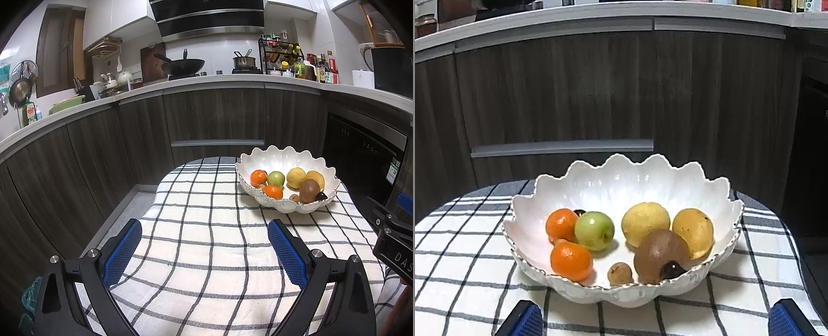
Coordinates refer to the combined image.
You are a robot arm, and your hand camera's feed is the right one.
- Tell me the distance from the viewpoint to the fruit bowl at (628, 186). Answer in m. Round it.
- about 0.51 metres
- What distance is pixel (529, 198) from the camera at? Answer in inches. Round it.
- about 17 inches
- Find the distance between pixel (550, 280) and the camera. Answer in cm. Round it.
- about 28 centimetres
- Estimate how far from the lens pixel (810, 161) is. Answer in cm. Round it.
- about 75 centimetres
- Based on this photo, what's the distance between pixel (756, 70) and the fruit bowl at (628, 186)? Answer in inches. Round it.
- about 22 inches
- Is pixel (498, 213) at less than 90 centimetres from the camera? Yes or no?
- yes
